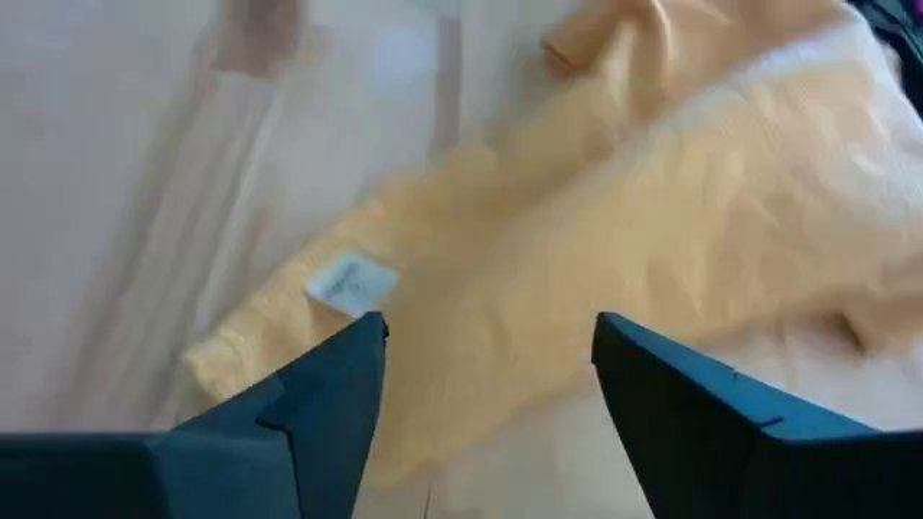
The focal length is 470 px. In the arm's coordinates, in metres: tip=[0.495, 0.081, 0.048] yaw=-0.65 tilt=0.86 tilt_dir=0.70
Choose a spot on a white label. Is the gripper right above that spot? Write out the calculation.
White label: pixel (354, 283)
Going straight down, the gripper lands at: (442, 398)
Offset right in the picture ≈ -0.036 m
Offset up in the picture ≈ 0.047 m
Picture right, in the arm's axes = (cos(yaw), sin(yaw)) = (cos(-0.65), sin(-0.65)) = (0.796, -0.605)
Picture up, in the arm's axes = (-sin(yaw), cos(yaw)) = (0.605, 0.796)
Move = offset right · picture right + offset up · picture up = -0.036 · (0.796, -0.605) + 0.047 · (0.605, 0.796) = (0.000, 0.059) m
New position = tip + move = (0.495, 0.081) + (0.000, 0.059) = (0.495, 0.140) m
Length of the move = √(0.000² + 0.059²) = 0.059 m
Lined up (within 0.02 m)? 0.059 ≥ 0.02, so no
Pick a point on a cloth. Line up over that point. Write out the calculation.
Cloth: pixel (697, 201)
Going straight down, the gripper lands at: (442, 398)
Offset right in the picture ≈ 0.111 m
Offset up in the picture ≈ 0.088 m
Picture right, in the arm's axes = (cos(yaw), sin(yaw)) = (cos(-0.65), sin(-0.65)) = (0.796, -0.605)
Picture up, in the arm's axes = (-sin(yaw), cos(yaw)) = (0.605, 0.796)
Move = offset right · picture right + offset up · picture up = 0.111 · (0.796, -0.605) + 0.088 · (0.605, 0.796) = (0.142, 0.003) m
New position = tip + move = (0.495, 0.081) + (0.142, 0.003) = (0.637, 0.084) m
Length of the move = √(0.142² + 0.003²) = 0.142 m
Lined up before the move (within 0.02 m)? 0.142 ≥ 0.02, so no
